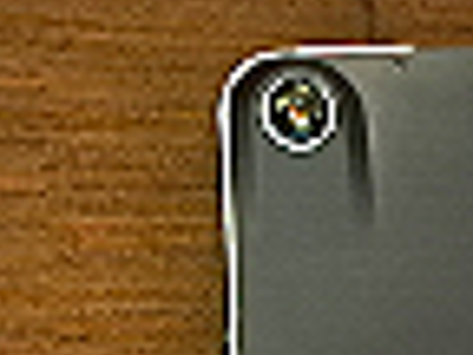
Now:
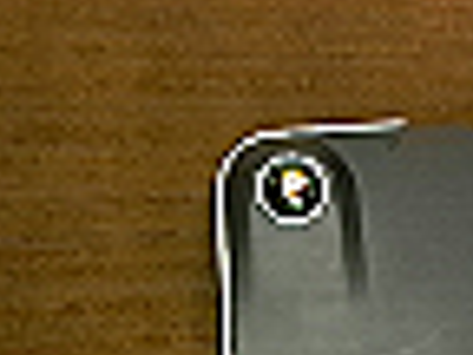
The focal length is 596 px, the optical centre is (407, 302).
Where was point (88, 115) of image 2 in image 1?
out of view
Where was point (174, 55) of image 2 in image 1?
out of view
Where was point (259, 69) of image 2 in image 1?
out of view
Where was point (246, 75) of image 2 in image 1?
out of view
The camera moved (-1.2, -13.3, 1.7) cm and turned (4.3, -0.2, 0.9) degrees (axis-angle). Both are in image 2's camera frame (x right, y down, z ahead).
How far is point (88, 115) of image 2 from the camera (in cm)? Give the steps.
In image 1: out of view, so can't triangulate
Depth ≈ 61.6 cm
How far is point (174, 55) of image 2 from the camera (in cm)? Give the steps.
In image 1: out of view, so can't triangulate
Depth ≈ 65.5 cm
